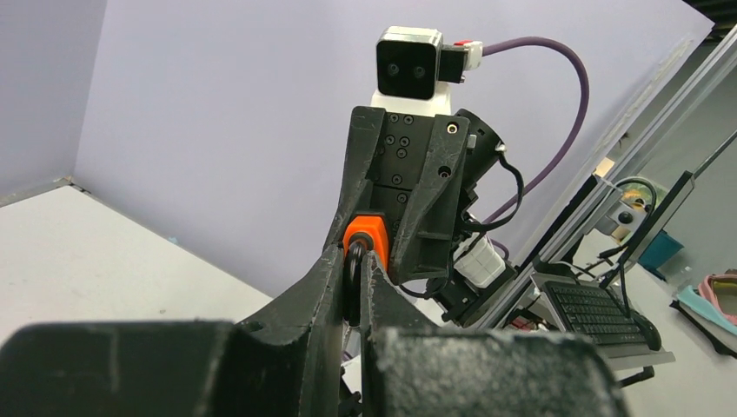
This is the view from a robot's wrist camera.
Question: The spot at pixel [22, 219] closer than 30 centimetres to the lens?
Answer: no

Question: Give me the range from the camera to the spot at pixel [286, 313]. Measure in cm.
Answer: It's 8.4 centimetres away.

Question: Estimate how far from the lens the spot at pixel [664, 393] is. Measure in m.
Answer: About 2.143 metres.

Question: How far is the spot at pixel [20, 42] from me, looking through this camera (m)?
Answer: Estimated at 0.635 metres.

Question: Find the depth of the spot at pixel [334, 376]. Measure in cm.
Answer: 9.7 centimetres.

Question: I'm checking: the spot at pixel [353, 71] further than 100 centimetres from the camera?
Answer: no

